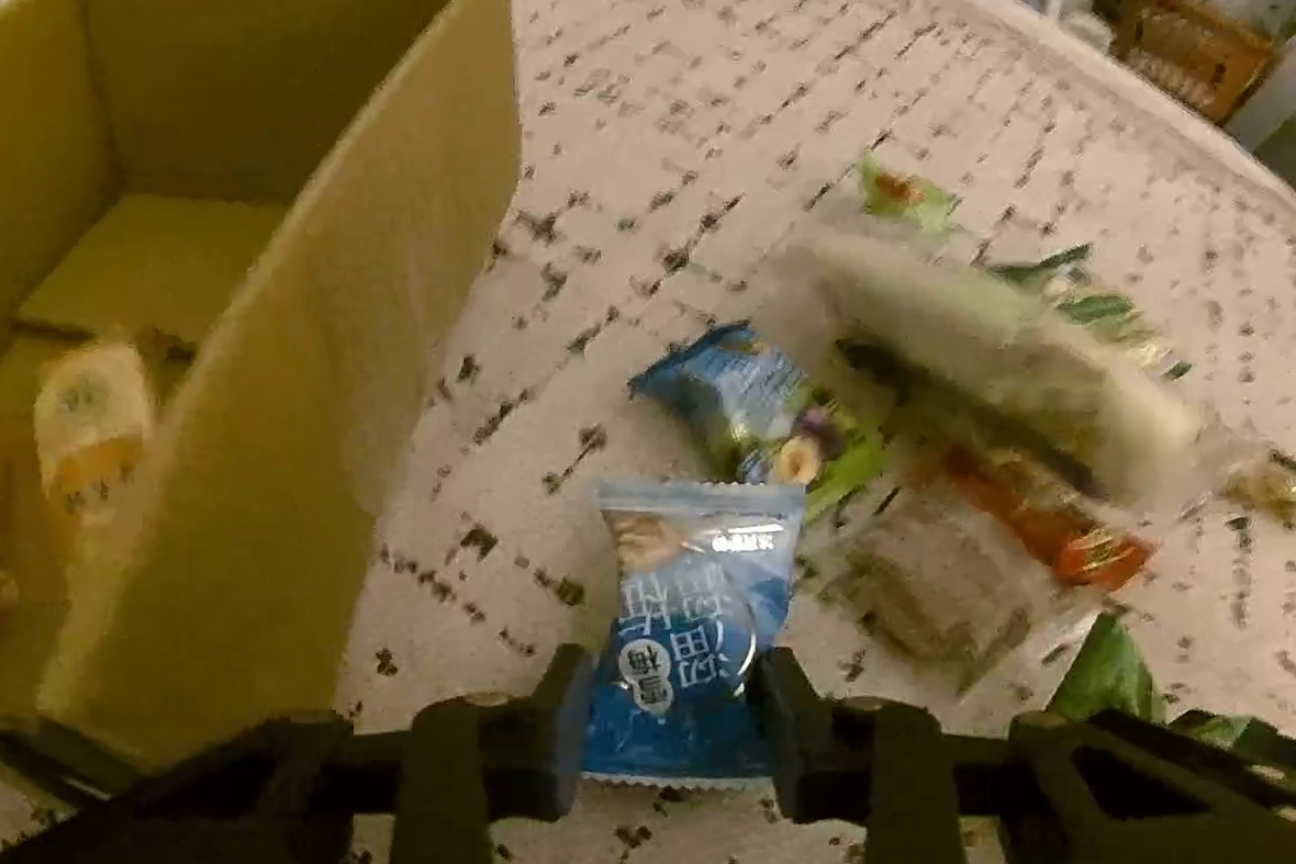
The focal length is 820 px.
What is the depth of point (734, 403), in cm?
21.0
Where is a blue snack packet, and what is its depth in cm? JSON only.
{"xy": [693, 629], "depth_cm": 15.5}
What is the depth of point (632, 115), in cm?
31.4
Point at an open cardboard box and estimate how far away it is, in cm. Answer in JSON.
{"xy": [336, 266], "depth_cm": 12.3}
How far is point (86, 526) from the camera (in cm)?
14.1
